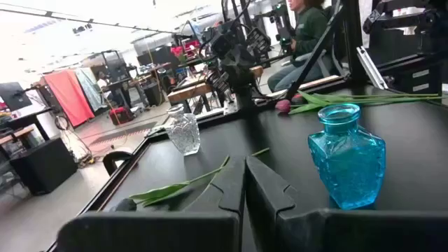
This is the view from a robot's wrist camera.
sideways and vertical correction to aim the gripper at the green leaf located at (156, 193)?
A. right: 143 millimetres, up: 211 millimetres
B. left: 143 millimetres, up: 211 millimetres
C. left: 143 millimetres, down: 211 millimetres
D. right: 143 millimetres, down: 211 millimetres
C.
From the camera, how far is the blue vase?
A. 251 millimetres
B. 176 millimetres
A.
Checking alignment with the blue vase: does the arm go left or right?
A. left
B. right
B.
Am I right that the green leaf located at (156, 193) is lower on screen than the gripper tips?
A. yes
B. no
A.
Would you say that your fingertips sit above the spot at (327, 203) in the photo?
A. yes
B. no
A.
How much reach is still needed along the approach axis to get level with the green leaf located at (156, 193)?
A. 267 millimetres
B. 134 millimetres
A.
